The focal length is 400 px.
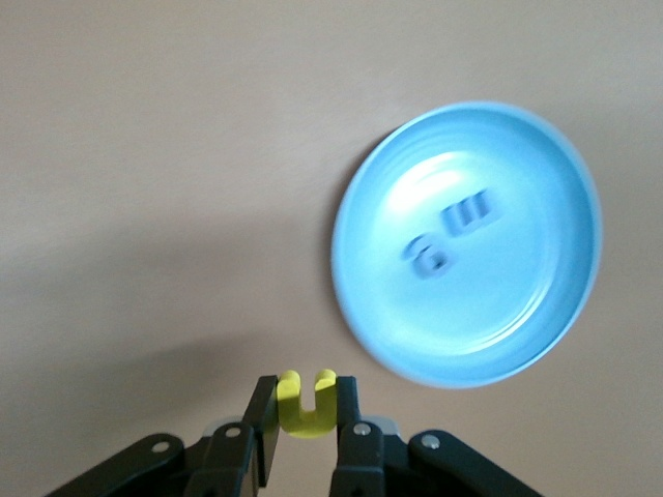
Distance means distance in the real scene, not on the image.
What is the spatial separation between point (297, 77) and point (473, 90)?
0.417ft

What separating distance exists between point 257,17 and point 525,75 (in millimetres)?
196

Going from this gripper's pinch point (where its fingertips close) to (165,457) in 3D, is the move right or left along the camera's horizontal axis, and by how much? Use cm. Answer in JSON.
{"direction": "left", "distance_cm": 3.3}

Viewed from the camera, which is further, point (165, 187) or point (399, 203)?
point (399, 203)

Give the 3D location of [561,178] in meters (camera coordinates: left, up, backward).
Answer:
(-0.166, 0.052, -0.289)

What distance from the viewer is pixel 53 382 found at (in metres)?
0.261

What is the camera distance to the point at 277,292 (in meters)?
0.280

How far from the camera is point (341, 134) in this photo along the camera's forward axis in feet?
0.901

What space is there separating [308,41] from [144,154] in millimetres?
130

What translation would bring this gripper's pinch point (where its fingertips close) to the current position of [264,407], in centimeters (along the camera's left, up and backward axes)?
(1.2, 0.7, 3.0)

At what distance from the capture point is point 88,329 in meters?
0.261

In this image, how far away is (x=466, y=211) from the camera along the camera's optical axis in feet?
0.940

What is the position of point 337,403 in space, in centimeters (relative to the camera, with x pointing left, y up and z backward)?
(-0.1, -5.7, -14.9)

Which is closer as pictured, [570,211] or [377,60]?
[377,60]

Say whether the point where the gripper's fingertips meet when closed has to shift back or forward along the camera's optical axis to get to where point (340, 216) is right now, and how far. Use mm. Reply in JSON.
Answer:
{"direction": "forward", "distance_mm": 91}

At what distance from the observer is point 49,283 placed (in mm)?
253

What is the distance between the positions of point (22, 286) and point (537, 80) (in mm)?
381

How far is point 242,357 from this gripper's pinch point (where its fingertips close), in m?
0.130

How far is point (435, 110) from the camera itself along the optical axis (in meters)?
0.258

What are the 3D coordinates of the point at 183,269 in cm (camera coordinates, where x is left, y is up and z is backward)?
(10.0, -1.3, -26.7)

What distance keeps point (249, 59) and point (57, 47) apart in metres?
0.113

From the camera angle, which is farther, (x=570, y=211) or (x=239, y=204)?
(x=570, y=211)

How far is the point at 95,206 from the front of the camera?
253mm

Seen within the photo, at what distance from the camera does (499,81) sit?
0.952 feet

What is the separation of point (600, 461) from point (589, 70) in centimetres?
32.8
